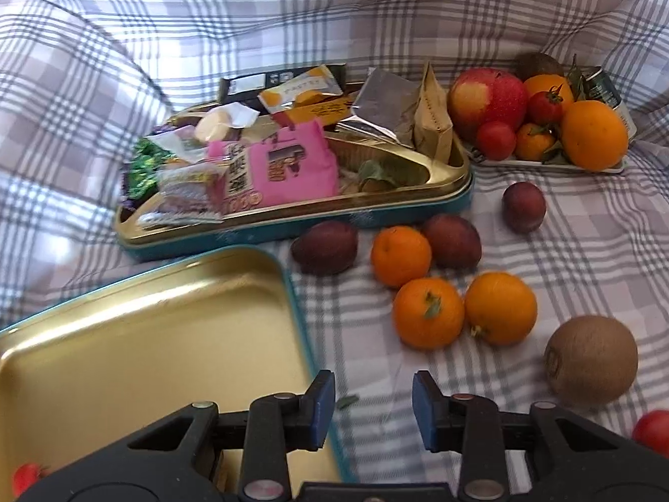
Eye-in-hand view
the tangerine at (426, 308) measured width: 4.0 centimeters
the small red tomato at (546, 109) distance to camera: 27.8 centimeters
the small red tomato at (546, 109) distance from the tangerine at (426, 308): 22.4 centimeters
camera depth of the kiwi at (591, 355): 17.0 centimeters
